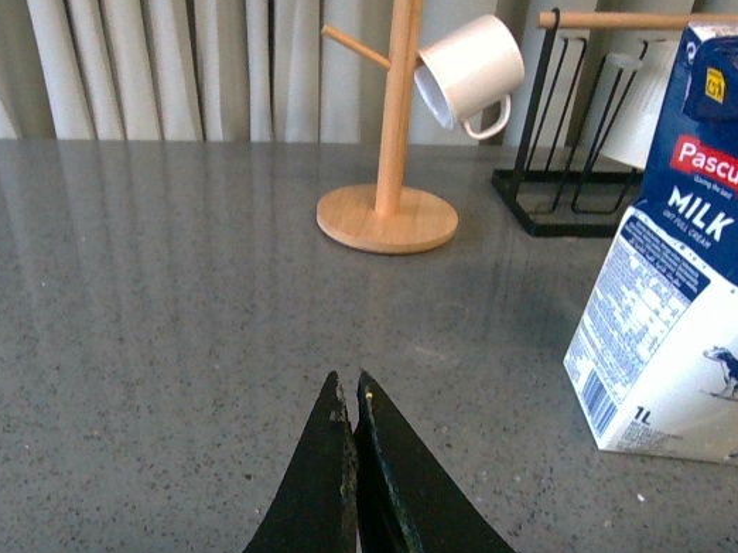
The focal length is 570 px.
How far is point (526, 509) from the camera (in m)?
0.261
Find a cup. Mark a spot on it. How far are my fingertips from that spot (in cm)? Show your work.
Where the fingertips would meet: pixel (337, 381), depth ≈ 10.2 cm
Cup: pixel (471, 70), depth ≈ 42.8 cm
Ahead = object depth − fingertip depth = 42.8 − 10.2 = 32.6 cm
Right of the fingertips ≈ 13.1 cm
Down from the fingertips ≈ -16.8 cm
Distance = √(ahead² + right² + down²) = √(32.6² + 13.1² + (-16.8)²) = 38.9 cm
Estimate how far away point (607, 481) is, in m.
0.276
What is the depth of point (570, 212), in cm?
53.7
